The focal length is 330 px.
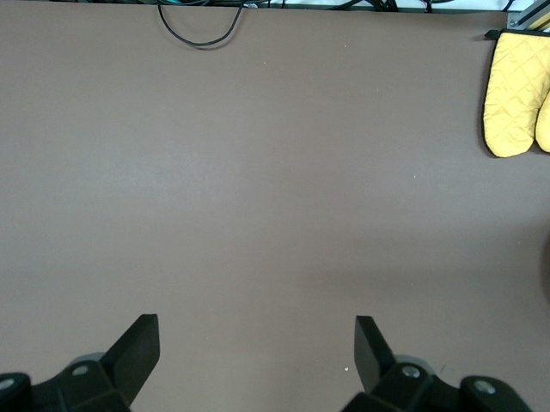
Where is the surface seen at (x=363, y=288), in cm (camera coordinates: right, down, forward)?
(16.4, 15.2, 63.8)

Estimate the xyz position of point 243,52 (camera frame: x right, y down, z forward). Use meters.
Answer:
(-0.064, -0.296, 0.625)

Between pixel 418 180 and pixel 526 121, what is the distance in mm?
224

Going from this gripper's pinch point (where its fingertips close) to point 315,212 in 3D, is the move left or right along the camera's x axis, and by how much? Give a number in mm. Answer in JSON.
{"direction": "right", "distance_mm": 83}

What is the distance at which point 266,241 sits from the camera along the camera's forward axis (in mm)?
634

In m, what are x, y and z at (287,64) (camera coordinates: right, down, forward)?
(0.018, -0.274, 0.627)

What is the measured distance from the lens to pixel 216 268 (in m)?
0.635

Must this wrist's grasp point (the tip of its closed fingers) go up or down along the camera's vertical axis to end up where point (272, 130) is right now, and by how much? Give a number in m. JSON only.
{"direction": "up", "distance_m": 0.213}

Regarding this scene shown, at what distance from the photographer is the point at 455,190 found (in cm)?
63.5

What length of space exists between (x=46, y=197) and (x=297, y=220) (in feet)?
1.573

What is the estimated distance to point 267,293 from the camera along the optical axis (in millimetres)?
637

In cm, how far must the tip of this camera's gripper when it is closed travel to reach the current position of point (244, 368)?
53.9

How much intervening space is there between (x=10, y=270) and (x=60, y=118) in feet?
1.004

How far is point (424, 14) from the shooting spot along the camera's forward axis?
0.626 meters

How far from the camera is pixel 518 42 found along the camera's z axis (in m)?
0.609

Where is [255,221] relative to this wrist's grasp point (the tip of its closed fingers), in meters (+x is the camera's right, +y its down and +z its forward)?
(-0.031, -0.039, 0.468)

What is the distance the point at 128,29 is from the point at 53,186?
0.330m

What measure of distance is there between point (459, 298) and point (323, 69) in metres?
0.511

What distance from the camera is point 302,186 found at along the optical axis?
2.073 ft

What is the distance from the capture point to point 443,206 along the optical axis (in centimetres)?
63.6

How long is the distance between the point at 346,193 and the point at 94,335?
21.92 inches

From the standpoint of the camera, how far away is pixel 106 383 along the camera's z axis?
0.336ft
